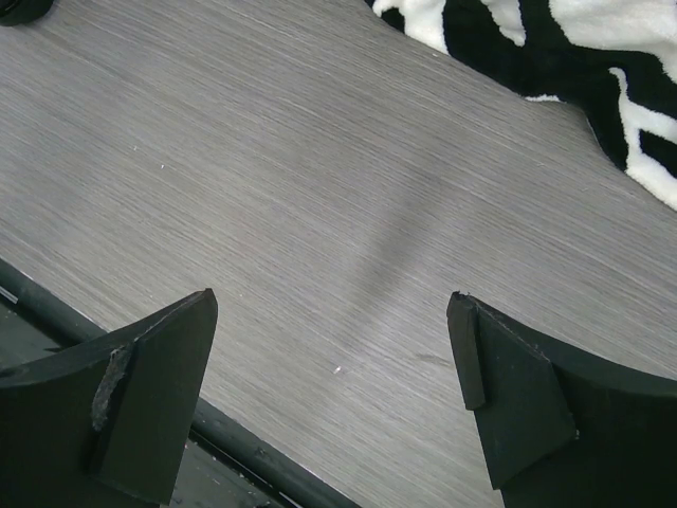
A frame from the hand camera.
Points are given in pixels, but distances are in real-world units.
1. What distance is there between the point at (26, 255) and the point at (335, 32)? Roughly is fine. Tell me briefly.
My estimate is 15 in.
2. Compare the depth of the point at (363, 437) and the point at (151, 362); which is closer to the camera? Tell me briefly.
Closer: the point at (151, 362)
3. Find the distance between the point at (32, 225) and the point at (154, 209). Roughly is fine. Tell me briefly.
It's about 6 in.
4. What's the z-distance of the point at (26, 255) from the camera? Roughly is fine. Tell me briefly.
The depth is 17 in.
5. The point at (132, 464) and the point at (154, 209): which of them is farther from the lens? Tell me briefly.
I'd go with the point at (154, 209).
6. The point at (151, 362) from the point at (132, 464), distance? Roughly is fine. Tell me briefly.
Close to 1 in.
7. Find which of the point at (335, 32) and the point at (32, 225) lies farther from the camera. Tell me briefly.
That's the point at (32, 225).
